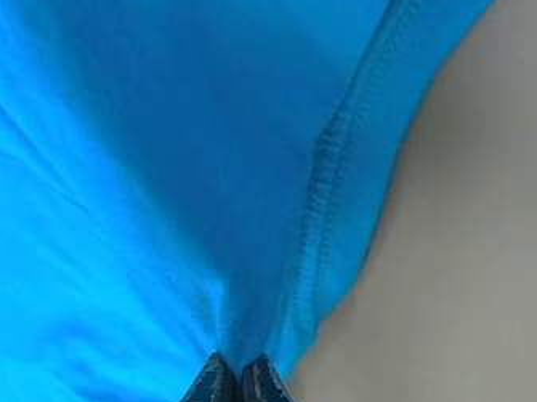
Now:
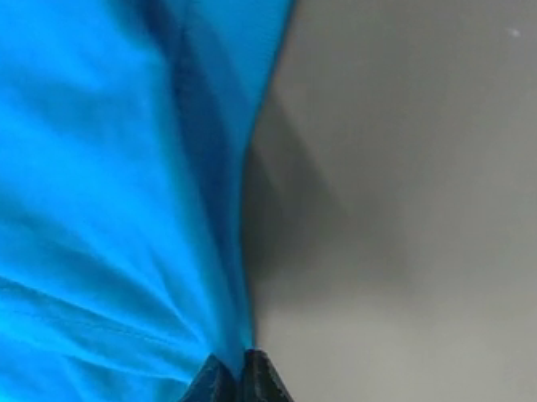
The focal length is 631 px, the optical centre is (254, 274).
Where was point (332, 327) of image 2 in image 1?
[444, 259]
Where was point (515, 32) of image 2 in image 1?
out of view
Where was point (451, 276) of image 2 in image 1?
out of view
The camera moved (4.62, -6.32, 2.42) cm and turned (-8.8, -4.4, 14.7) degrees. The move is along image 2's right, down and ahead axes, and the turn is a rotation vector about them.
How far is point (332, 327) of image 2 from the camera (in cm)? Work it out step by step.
Match in image 1: (444, 259)
Lens distortion: small
Without the rotation = (444, 259) rotated by (8.8, 4.4, -14.7) degrees = (479, 103)
Disparity in y = 103 - 327 = -224 px
Pixels from centre = 103 - 274 = -171 px
Depth = (focal length * move down - pixels from centre * move ahead) / disparity = (631 * (-6.32) - (-171) * 2.42) / (-224) = (-3987.92 - (-413.82)) / (-224) = -3574.1 / (-224) = 16.0 cm
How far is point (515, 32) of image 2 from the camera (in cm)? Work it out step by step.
Match in image 1: out of view, so can't triangulate
Depth by eye ~ 9.4 cm
